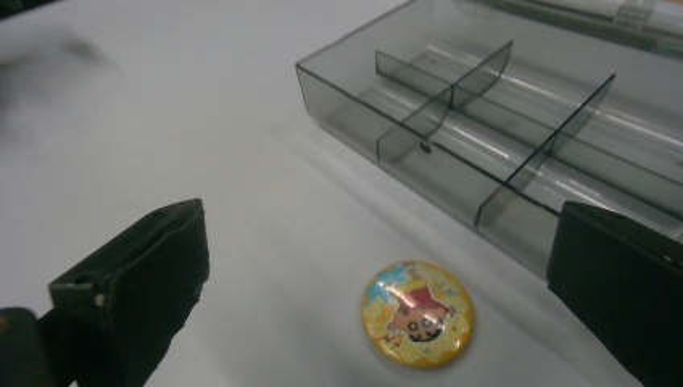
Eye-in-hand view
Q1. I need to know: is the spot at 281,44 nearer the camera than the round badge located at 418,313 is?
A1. no

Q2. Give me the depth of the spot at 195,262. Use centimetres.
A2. 7.9

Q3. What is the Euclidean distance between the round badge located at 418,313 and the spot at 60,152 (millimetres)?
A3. 258

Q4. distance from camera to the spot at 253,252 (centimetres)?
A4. 17.2

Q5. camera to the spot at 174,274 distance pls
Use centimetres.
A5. 7.1

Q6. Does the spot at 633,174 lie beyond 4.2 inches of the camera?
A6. yes

